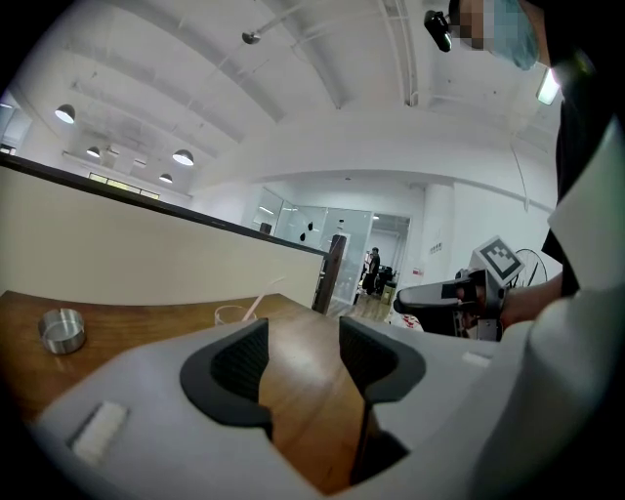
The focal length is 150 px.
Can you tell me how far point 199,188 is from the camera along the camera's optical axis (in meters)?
4.23

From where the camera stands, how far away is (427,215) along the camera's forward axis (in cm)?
253.8

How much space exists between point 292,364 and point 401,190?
411.3 cm

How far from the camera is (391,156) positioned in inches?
61.87

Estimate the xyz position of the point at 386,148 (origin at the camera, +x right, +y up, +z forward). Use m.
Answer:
(1.003, 1.311, 1.614)

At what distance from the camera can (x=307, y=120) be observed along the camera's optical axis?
242.6 cm

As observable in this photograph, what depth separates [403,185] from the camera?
3.21 meters

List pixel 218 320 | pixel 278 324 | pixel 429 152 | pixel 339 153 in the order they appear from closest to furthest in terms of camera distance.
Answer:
1. pixel 218 320
2. pixel 278 324
3. pixel 429 152
4. pixel 339 153

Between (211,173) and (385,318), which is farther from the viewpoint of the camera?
(211,173)

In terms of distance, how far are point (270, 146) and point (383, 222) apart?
3547mm

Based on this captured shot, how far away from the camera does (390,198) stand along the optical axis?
334.0cm

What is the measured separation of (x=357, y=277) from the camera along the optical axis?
3481 mm

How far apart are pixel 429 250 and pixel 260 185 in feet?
12.66

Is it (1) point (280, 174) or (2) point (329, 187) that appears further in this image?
(2) point (329, 187)

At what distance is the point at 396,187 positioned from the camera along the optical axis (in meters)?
3.28

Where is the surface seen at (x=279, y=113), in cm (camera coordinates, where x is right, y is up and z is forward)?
(-68.7, 301.9, 260.7)

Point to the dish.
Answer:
(62, 330)

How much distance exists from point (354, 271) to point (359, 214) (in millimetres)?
1503
